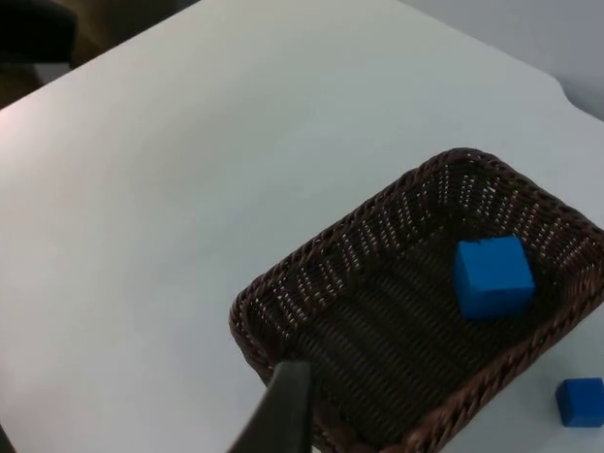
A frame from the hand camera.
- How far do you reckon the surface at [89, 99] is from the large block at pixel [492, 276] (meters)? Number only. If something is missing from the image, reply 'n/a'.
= 0.560
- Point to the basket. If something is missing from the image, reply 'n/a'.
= [315, 252]
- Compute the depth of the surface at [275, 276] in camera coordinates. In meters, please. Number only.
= 0.497
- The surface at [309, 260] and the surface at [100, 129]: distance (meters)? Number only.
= 0.375
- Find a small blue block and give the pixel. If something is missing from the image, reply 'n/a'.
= [584, 400]
